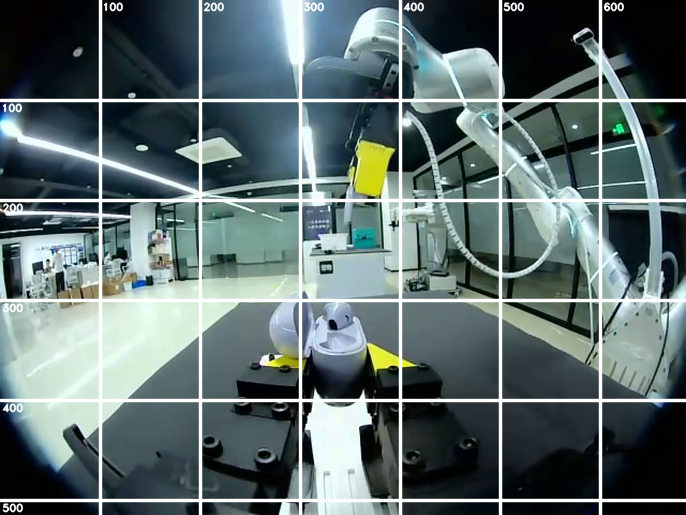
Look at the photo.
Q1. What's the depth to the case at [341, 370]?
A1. 9 centimetres

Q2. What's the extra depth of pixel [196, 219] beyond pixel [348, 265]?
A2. 186 centimetres

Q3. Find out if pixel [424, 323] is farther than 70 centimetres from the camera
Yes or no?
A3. no

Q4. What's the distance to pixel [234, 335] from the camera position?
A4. 45 centimetres

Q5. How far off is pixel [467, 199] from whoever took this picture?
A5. 319 centimetres

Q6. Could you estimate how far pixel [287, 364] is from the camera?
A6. 9 centimetres

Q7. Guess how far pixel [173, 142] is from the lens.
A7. 231 centimetres

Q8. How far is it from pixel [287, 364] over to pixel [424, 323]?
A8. 44 centimetres

